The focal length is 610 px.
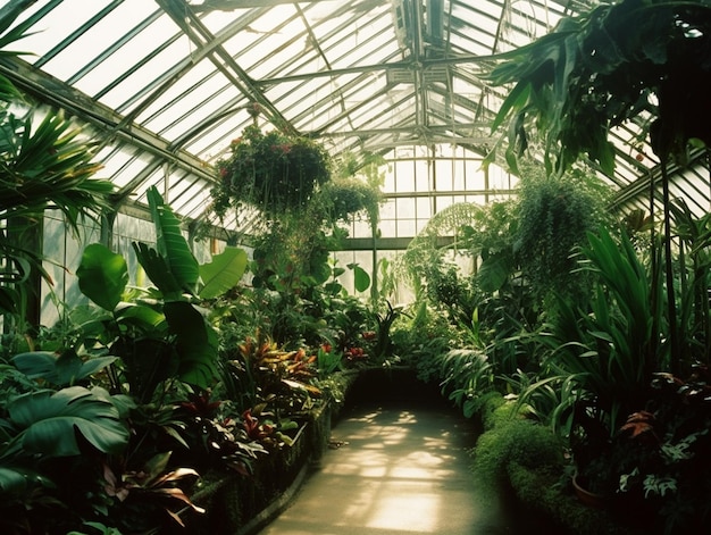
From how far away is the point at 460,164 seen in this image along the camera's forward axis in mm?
14484

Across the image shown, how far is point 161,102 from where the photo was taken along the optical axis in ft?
25.1

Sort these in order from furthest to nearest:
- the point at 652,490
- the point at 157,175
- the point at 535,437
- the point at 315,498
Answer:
the point at 157,175, the point at 315,498, the point at 535,437, the point at 652,490

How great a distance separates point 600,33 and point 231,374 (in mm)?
3221

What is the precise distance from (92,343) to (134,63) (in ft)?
13.8

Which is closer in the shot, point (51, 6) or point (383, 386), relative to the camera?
point (51, 6)

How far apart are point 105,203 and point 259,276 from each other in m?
4.33

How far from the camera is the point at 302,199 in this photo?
17.7 feet

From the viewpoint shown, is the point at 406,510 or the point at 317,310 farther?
the point at 317,310

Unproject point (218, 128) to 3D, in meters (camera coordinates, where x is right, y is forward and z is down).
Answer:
(-2.06, 9.23, -2.08)

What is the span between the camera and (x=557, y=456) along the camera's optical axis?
322cm

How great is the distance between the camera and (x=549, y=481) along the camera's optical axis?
296cm

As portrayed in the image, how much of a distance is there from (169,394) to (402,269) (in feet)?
18.8

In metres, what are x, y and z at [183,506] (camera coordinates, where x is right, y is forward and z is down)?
(-0.77, 2.74, 1.07)

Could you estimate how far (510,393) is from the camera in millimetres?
5152

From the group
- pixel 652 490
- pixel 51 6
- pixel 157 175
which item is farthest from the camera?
pixel 157 175

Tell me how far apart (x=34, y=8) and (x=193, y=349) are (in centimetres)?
377

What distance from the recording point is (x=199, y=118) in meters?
8.68

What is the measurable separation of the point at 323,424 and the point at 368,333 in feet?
12.1

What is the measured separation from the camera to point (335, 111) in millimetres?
11156

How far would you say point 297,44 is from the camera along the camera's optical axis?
806 centimetres

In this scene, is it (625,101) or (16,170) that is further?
(16,170)

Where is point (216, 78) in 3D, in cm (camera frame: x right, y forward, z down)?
(-180, 794, -244)
